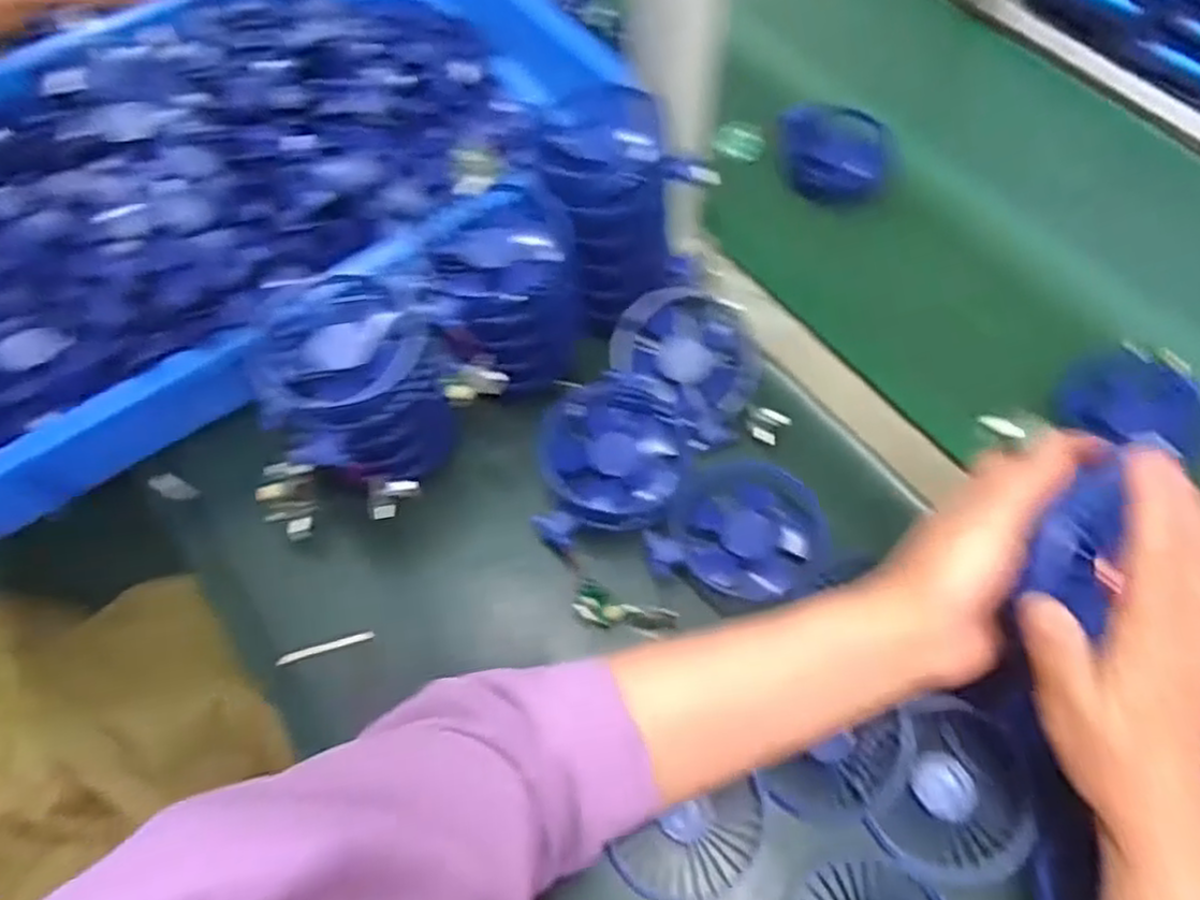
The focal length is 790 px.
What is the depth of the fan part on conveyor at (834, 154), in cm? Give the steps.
Opposite edges: (777, 154), (893, 154)
Real size ≈ 9.7 cm
Apparent size = 893 - 777 = 116 px
Distance from the camera = focal length * real size / apparent size = 790 * 9.7 / 116 = 66.1 cm
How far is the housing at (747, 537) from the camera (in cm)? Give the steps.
Opposite edges: (643, 537), (828, 537)
Real size ≈ 11.5 cm
Apparent size = 828 - 643 = 185 px
Distance from the camera = focal length * real size / apparent size = 790 * 11.5 / 185 = 49.1 cm
